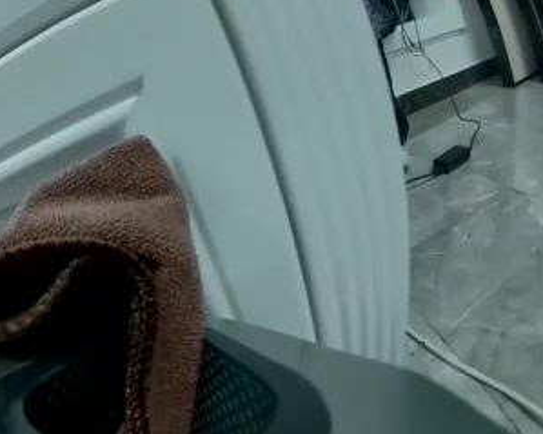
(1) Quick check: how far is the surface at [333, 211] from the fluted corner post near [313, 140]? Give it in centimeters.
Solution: 2.8
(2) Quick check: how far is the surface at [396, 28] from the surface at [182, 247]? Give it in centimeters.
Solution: 133.6
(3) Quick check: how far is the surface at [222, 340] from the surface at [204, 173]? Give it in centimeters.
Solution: 5.5
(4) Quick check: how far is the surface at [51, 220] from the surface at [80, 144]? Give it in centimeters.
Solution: 2.7
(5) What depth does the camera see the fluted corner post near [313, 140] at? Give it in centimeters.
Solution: 9.5
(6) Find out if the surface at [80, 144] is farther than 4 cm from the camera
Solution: yes
